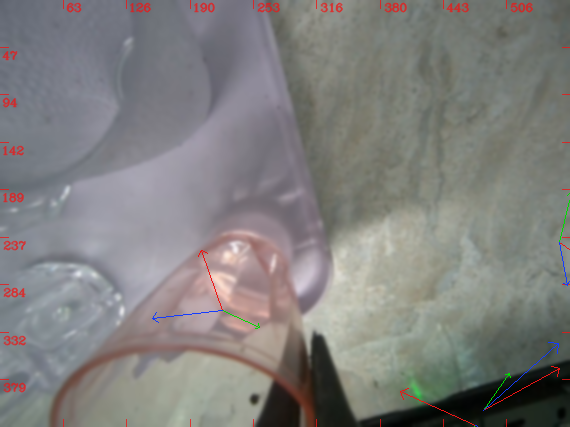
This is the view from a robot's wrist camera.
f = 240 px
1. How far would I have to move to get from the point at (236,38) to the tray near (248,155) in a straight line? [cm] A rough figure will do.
5 cm
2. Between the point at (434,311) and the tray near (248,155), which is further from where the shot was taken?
The point at (434,311)
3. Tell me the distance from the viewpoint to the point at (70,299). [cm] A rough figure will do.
16 cm
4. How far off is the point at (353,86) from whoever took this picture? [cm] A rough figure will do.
13 cm
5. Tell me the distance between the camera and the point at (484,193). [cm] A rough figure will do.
14 cm
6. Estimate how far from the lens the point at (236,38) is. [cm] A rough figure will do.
12 cm
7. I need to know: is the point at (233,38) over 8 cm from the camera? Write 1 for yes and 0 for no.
1
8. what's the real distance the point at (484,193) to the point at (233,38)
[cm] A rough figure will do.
16 cm
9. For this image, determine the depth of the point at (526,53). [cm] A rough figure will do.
12 cm
